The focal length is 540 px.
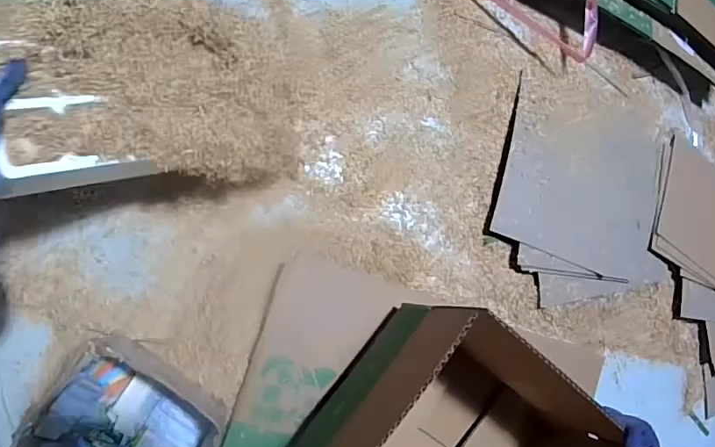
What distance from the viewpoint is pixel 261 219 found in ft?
1.96

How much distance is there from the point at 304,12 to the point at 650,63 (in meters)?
0.57

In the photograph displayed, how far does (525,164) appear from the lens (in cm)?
65.8

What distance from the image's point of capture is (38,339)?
0.53m

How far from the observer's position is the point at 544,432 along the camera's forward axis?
0.58m

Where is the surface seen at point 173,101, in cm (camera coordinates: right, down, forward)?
(-16.7, -11.2, 46.5)

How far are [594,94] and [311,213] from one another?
0.45m

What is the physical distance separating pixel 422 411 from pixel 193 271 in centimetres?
29.5

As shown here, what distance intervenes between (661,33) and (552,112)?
0.819ft

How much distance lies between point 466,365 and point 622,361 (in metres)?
0.28

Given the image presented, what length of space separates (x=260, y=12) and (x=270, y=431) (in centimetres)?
49.4

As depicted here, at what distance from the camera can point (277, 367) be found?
54.8cm

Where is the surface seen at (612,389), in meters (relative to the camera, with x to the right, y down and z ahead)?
(0.360, 0.226, 0.662)

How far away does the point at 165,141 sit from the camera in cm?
45.1

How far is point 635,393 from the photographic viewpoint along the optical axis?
0.68 metres

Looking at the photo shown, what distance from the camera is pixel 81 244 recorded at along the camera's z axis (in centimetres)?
55.4

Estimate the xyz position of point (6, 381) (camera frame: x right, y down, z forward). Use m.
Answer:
(-0.399, 0.191, 0.510)

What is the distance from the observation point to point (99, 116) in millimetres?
409
